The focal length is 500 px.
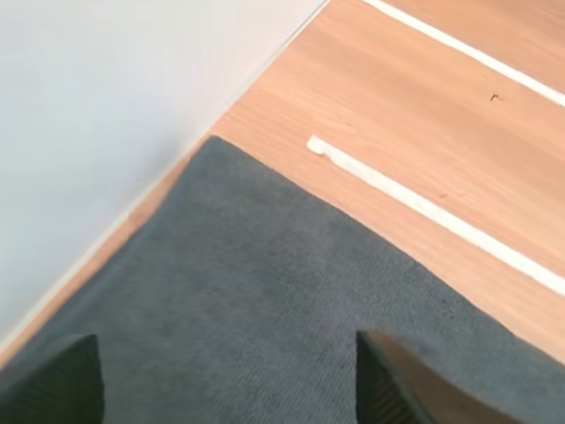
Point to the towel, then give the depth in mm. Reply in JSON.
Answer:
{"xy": [272, 347], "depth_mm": 248}

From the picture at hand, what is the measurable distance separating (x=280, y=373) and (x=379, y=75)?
0.237 meters

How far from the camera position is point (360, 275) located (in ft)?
0.886

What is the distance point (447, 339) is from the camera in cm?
26.1

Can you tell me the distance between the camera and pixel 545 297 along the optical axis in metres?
0.303

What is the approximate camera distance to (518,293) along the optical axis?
301mm

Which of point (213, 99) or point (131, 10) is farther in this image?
point (213, 99)

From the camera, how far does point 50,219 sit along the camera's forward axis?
0.215m

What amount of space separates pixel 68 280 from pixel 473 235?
241mm

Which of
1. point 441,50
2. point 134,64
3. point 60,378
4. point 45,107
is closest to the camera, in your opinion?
point 60,378

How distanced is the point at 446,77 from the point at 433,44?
37 millimetres

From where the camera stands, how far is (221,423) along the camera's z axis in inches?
8.96

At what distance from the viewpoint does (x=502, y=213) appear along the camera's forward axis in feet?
1.082

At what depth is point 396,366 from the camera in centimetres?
9.9

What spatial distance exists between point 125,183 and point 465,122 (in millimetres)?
245

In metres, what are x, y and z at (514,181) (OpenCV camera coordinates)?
(0.160, -0.021, 0.345)

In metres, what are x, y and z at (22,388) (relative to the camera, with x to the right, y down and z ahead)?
(-0.047, 0.032, 0.089)

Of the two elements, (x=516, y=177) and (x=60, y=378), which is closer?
(x=60, y=378)
